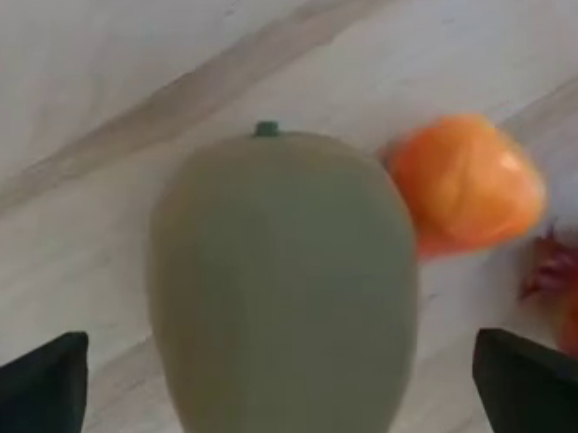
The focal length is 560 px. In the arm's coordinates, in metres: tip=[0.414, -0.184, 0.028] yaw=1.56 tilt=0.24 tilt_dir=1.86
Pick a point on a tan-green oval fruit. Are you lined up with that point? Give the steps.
Tan-green oval fruit: pixel (282, 243)
Where the gripper would land: (279, 349)
Error right in the picture ~ -0.005 m
Error up in the picture ~ 0.025 m
Picture right, in the arm's axes = (cos(yaw), sin(yaw)) = (cos(1.56), sin(1.56)) = (0.011, 1.000)
Picture up, in the arm's axes = (-sin(yaw), cos(yaw)) = (-1.000, 0.011)
Move = error right * picture right + error up * picture up = -0.005 * (0.011, 1.000) + 0.025 * (-1.000, 0.011) = (-0.025, -0.005) m
New position = tip + move = (0.414, -0.184) + (-0.025, -0.005) = (0.389, -0.189) m
Length of the move = sqrt((-0.025)**2 + (-0.005)**2) = 0.025 m
Lined up (within 0.02 m)? 0.025 >= 0.02, so no
